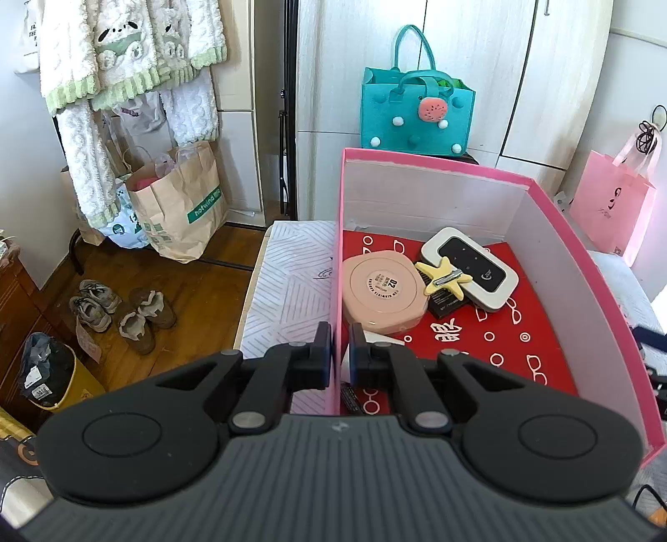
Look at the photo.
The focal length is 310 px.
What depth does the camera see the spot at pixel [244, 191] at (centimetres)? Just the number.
122
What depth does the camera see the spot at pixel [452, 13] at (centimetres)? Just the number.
63
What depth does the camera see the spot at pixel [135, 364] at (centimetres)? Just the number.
84
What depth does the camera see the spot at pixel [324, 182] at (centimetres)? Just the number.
107
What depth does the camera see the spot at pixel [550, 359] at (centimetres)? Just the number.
21
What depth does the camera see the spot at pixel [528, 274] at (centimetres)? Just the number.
28
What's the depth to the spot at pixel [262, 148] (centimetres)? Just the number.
112
